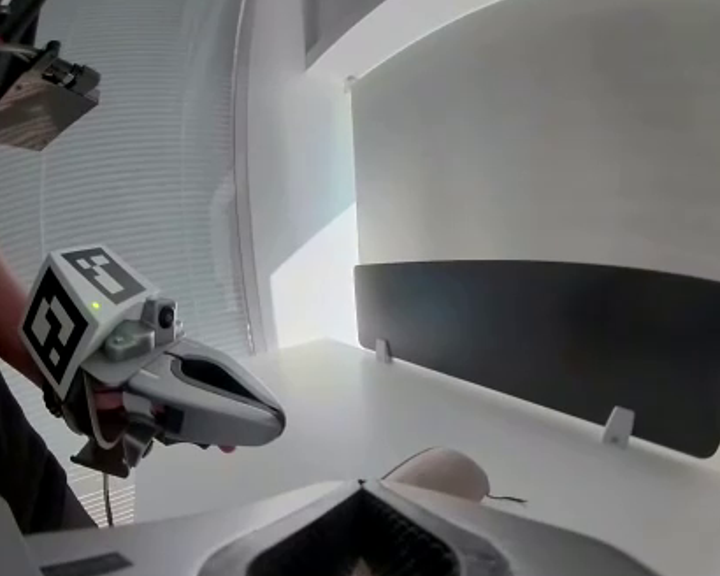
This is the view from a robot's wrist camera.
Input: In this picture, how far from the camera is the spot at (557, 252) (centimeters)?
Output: 49.3
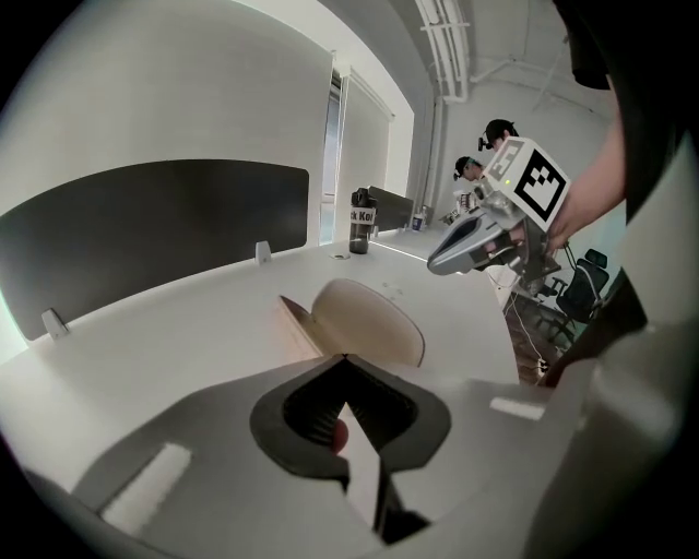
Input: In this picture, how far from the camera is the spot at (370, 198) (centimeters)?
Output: 49.1
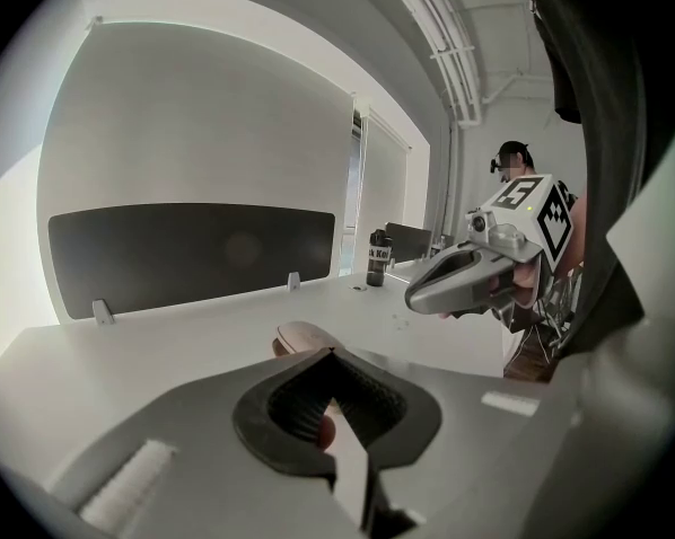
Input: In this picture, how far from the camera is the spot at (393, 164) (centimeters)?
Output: 127.3
